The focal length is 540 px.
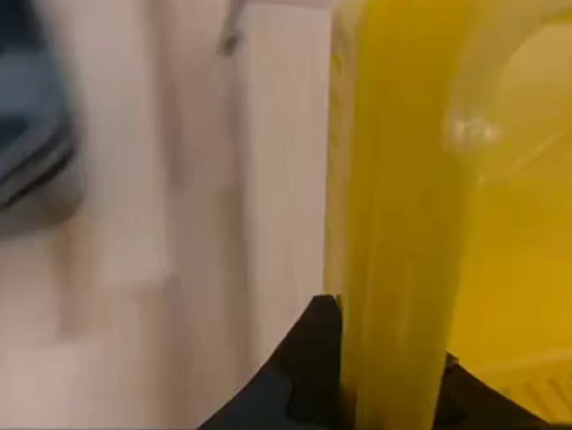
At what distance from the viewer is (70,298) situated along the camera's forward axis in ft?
0.963

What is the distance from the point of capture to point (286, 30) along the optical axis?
31.8cm

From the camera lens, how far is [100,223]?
0.308 metres

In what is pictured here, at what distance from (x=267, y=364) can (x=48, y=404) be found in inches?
9.71

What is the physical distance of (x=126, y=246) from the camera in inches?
12.10

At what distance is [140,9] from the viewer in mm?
351

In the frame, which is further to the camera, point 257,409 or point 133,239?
point 133,239

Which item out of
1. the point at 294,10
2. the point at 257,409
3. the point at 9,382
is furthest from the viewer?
the point at 294,10

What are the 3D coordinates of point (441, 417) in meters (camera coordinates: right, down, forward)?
(0.018, 0.023, 0.061)

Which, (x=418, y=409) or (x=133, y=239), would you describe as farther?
(x=133, y=239)

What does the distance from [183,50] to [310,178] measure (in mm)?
129

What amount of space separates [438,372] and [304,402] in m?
0.018

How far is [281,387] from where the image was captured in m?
0.067

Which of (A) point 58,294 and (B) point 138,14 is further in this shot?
(B) point 138,14

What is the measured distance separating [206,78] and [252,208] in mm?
90

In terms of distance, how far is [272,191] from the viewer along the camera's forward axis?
289mm

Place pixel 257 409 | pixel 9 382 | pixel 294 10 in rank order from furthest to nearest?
pixel 294 10
pixel 9 382
pixel 257 409

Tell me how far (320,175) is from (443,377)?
232mm

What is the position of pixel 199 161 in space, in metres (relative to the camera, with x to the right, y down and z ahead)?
(-0.052, -0.032, 0.331)

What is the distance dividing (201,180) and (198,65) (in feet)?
0.255

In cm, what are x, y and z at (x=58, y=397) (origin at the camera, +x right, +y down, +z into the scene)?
(-11.7, 9.4, 27.8)

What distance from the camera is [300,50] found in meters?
0.316

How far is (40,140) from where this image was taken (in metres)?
0.202
